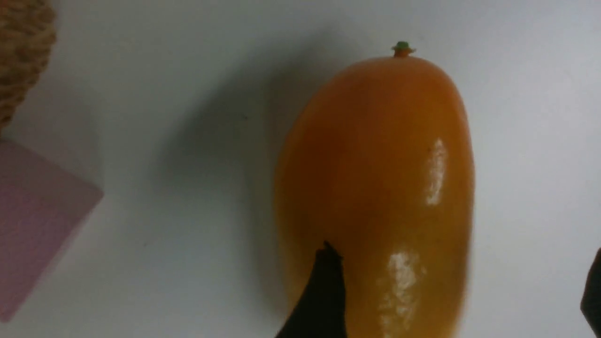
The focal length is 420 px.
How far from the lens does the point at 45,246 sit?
0.424 ft

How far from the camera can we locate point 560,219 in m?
0.205

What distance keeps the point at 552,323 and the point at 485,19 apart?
0.151 meters

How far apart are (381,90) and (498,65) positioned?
0.093 m

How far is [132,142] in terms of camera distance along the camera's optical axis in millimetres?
163

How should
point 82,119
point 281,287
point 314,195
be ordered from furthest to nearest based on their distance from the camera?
point 281,287
point 82,119
point 314,195

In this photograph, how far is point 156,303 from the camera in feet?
0.567

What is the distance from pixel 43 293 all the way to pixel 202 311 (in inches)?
2.38

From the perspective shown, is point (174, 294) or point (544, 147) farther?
point (544, 147)

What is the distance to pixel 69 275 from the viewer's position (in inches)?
6.50

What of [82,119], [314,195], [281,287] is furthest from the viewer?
[281,287]

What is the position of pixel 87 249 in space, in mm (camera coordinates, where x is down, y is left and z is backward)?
(29, 83, -165)

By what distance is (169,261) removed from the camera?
0.172 metres

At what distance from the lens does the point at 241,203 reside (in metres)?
0.173

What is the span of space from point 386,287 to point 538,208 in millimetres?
125

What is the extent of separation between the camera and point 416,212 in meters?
0.115

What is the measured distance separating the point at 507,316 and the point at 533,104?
0.101 metres

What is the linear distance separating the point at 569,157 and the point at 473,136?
0.051 metres

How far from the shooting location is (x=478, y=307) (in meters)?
0.203

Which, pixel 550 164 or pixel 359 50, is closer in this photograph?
pixel 359 50

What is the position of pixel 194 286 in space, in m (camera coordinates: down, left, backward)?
(0.046, 0.045, -0.175)

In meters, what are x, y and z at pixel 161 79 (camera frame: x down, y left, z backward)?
(-0.036, 0.054, -0.162)

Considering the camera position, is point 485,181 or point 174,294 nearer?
point 174,294
